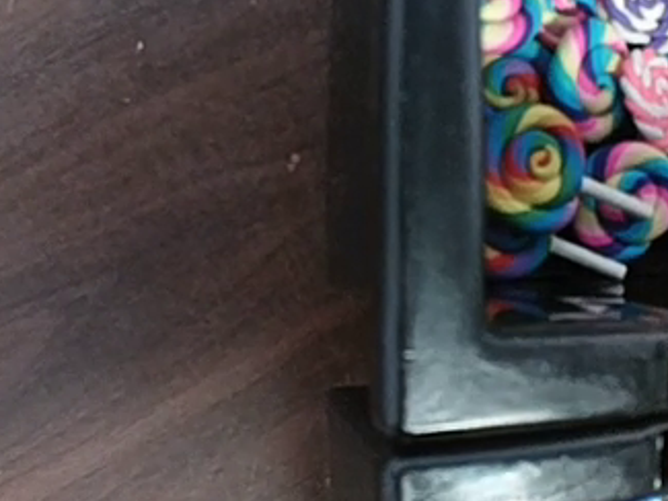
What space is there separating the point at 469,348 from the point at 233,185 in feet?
0.377

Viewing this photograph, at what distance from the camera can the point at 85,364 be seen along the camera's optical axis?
0.563 ft

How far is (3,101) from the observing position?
166mm

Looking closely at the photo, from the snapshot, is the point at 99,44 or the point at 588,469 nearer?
the point at 588,469

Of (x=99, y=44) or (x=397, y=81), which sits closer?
(x=397, y=81)

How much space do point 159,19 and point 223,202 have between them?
50 mm

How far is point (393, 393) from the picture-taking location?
0.065 metres

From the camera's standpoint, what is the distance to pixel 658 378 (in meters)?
0.069

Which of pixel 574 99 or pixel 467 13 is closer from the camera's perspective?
pixel 467 13

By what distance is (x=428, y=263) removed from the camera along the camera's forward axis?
0.211ft

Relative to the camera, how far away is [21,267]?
169 millimetres

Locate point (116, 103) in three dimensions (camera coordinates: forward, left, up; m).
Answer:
(0.168, 0.056, 0.036)

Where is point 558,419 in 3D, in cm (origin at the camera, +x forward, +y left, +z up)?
(6.7, -2.3, -1.8)

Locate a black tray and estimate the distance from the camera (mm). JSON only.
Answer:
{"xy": [430, 87], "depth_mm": 64}

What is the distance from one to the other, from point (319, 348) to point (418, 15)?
0.395ft

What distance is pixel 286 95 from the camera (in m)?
0.170

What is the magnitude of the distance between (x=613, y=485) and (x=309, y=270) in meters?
0.113

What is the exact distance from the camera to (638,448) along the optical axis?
0.069m
